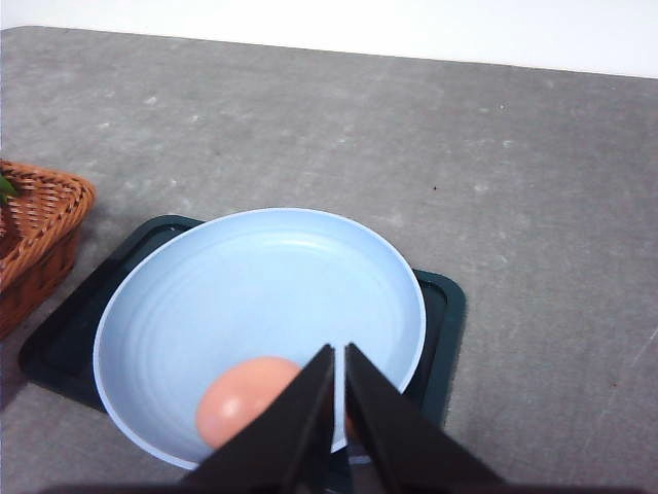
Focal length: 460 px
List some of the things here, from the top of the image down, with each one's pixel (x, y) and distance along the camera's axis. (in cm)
1. brown wicker basket: [39, 226], 30.4 cm
2. light blue plate: [224, 292], 32.9 cm
3. black tray: [57, 357], 30.1 cm

